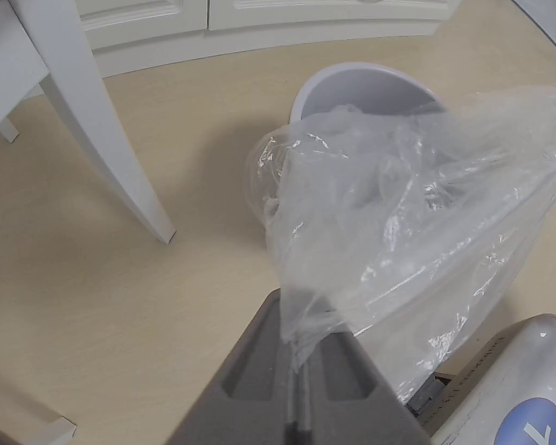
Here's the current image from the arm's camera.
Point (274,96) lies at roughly 0.533 m from the camera.
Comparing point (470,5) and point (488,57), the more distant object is point (470,5).
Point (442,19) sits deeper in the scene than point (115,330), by 0.286 m.
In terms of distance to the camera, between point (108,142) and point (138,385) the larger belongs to point (138,385).
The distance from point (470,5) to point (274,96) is 1.363 m.
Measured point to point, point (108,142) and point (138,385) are 0.352 m apart.
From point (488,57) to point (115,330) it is 1.390 m.
